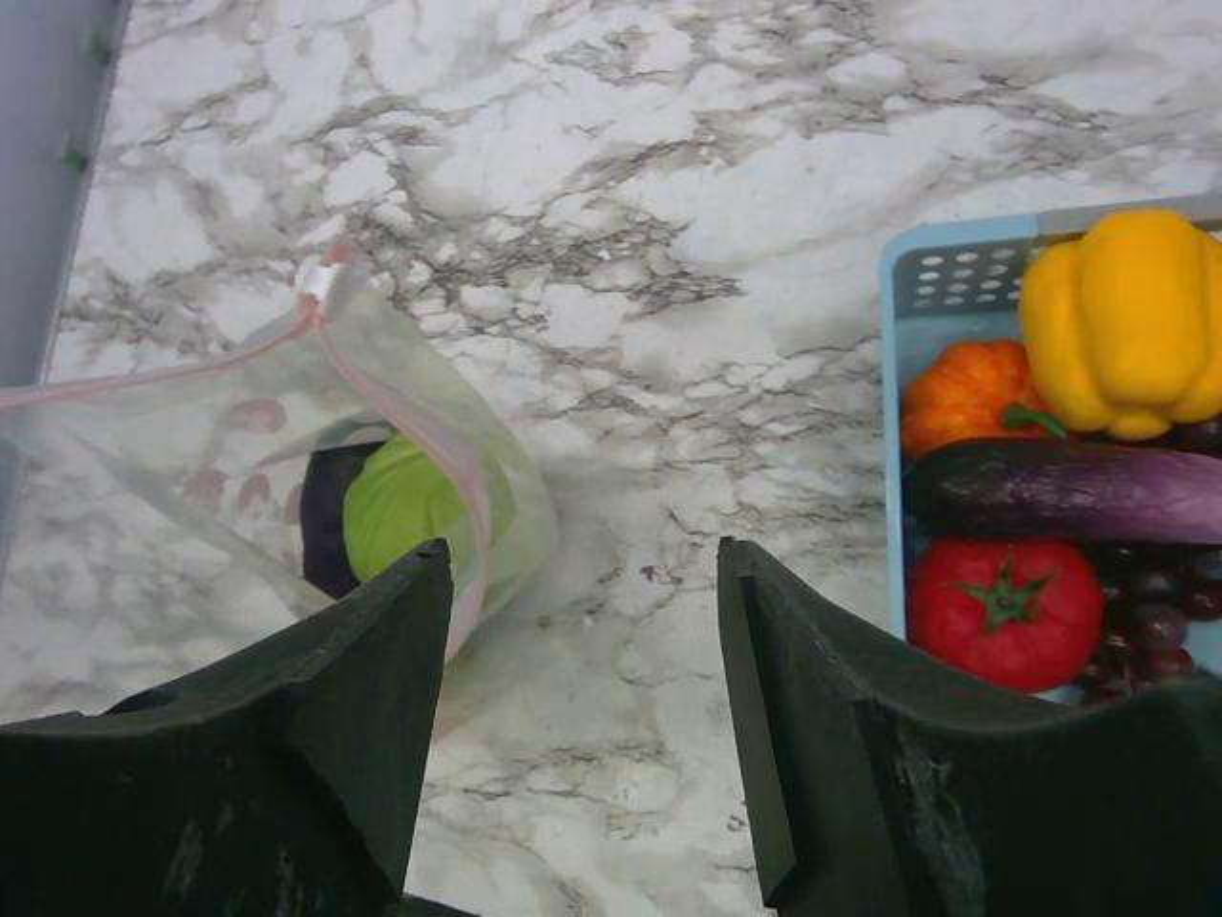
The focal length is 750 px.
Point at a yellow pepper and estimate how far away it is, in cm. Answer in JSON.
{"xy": [1121, 300], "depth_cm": 28.3}
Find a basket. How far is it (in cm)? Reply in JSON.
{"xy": [948, 276], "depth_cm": 35.3}
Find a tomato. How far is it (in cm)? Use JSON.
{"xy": [1007, 612], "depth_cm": 31.1}
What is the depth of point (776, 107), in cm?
44.7
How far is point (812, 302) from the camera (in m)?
0.424
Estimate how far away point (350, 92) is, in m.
0.545
